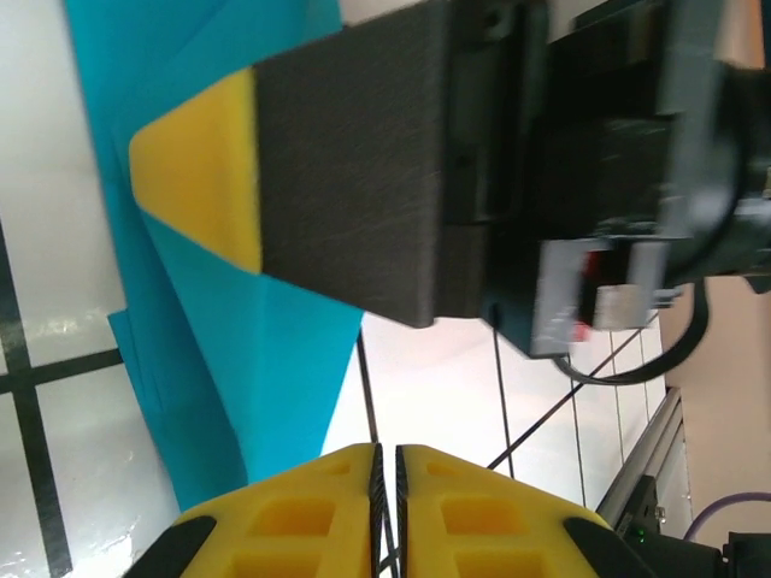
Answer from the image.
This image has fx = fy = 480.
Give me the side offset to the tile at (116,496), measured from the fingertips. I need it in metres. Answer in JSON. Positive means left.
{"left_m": 0.064}

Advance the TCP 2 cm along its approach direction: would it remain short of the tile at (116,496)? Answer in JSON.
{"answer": false}

